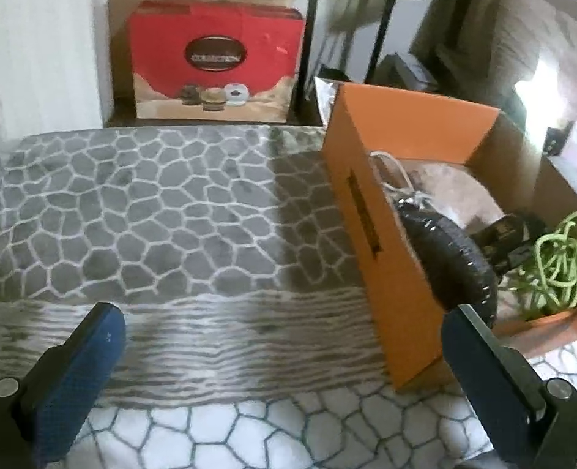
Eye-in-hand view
**Question:** depth of the grey-and-white patterned blanket at (163, 209)
In inches, please. A rough figure will do.
**Answer:** 14 inches

**Question:** Compare the depth of pixel (381, 389) and pixel (82, 185). Which is farther?
**Answer:** pixel (82, 185)

**Question:** camera to pixel (300, 262) distance pls
In inches, please. A rough figure will do.
**Answer:** 13 inches

